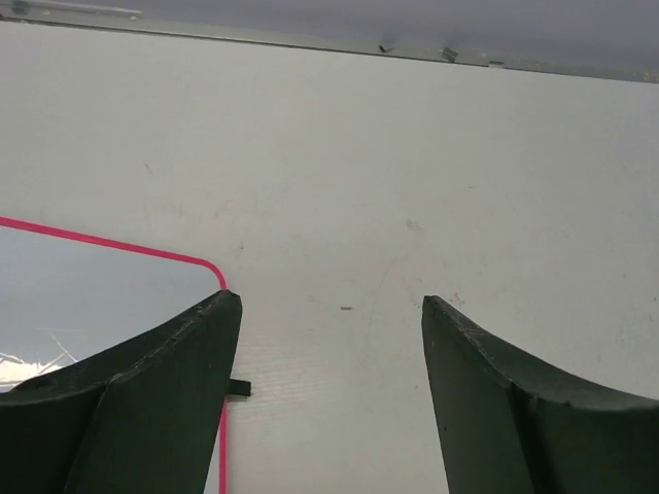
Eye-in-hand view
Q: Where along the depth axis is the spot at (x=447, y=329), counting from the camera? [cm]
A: 11.1 cm
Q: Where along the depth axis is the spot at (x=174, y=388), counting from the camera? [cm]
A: 9.6 cm
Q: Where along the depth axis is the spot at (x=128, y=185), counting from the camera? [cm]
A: 46.9 cm
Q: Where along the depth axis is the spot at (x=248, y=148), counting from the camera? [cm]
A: 51.4 cm
